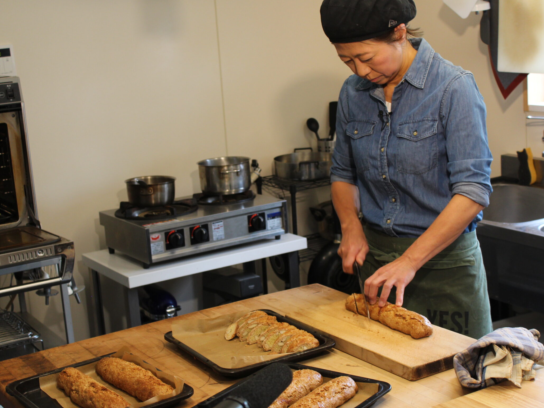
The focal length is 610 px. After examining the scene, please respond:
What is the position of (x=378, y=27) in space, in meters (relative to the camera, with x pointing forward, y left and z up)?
(1.49, -0.26, 0.43)

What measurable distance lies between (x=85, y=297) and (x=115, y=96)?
3.33 ft

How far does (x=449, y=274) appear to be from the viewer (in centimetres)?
168

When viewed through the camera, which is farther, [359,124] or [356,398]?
[359,124]

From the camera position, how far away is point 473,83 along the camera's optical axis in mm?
1592

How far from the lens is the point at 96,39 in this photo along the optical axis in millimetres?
2886

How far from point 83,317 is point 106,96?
3.64ft

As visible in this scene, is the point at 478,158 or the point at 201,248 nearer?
the point at 478,158

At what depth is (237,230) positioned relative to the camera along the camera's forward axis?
268 centimetres

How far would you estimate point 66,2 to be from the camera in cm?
279

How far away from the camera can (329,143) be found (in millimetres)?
3422

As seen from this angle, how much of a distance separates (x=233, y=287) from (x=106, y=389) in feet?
5.30

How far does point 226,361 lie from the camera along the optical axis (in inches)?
51.4

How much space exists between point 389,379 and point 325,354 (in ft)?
0.57

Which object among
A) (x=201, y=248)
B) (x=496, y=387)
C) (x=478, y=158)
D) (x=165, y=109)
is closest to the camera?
(x=496, y=387)

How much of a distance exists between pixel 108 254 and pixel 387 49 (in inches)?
66.2

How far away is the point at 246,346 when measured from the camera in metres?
1.40

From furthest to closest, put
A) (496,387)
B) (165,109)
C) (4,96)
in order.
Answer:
(165,109) → (4,96) → (496,387)

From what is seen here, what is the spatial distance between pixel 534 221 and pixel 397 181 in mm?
926

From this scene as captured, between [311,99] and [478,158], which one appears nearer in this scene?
[478,158]

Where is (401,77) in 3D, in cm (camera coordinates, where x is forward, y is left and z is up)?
(167, -35, 35)

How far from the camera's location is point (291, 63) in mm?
3488

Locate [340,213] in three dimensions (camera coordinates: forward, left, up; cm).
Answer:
(185, -21, -3)
